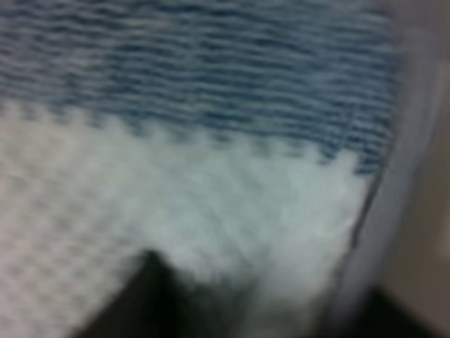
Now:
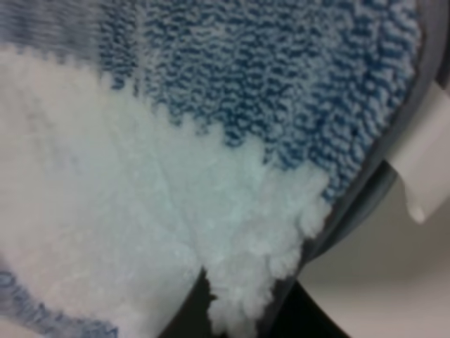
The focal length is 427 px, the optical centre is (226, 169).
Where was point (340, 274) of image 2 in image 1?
out of view
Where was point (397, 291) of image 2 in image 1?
out of view
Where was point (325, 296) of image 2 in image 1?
out of view
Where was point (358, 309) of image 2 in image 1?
out of view
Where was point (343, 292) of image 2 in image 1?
out of view
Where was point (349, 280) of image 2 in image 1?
out of view
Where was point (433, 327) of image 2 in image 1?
out of view
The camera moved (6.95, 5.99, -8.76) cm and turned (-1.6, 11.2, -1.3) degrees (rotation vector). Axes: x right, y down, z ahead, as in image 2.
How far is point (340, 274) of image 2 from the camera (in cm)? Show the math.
Match in image 1: out of view, so can't triangulate
Estimated depth: about 23.6 cm
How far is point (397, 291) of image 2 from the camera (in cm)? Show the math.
Match in image 1: out of view, so can't triangulate
Estimated depth: about 23.9 cm
